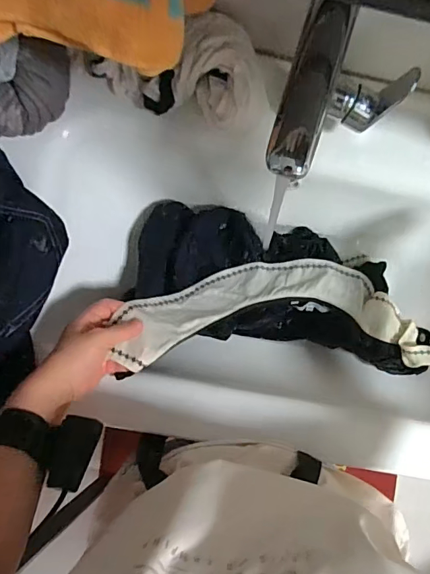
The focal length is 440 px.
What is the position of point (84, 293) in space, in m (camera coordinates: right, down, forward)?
(-0.169, 0.020, 0.637)

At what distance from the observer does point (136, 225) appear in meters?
0.671

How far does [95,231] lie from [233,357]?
0.249 metres

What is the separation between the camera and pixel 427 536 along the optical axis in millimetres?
710

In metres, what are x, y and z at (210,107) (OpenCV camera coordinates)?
(0.003, -0.193, 0.548)

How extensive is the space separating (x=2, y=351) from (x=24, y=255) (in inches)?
4.38

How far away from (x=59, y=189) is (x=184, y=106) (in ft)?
0.595

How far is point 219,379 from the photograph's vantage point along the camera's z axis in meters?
0.605

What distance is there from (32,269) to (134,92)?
0.770 ft

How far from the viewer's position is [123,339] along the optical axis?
507 millimetres

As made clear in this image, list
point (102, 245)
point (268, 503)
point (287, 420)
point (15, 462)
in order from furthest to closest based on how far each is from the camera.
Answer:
1. point (102, 245)
2. point (287, 420)
3. point (15, 462)
4. point (268, 503)

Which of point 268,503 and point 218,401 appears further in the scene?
point 218,401

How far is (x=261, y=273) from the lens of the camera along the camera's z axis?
0.632m

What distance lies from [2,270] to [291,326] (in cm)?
35.8

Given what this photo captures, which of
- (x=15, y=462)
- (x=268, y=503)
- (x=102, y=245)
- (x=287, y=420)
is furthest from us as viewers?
(x=102, y=245)

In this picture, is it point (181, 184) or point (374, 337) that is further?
point (181, 184)

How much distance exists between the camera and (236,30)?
1.749 ft

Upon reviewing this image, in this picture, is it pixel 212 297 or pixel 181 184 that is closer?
pixel 212 297

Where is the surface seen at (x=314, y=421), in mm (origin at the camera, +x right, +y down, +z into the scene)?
(141, 192, 579)

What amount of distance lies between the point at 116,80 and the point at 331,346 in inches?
16.56

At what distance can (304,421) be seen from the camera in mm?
582

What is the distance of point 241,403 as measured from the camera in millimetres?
598

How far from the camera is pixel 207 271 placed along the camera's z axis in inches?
25.12
